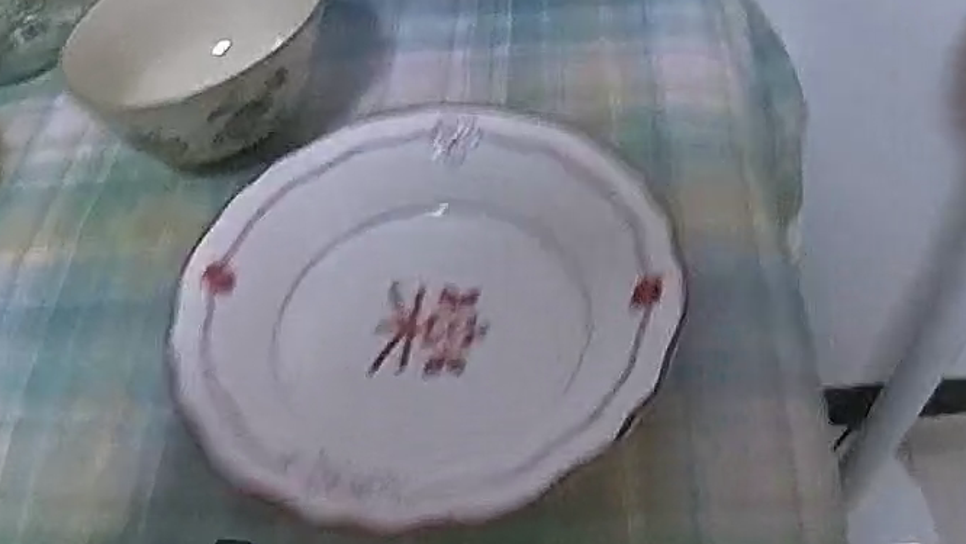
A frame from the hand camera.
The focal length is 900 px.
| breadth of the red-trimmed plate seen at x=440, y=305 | 17.4 centimeters |
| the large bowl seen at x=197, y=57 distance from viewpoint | 38.1 centimeters |
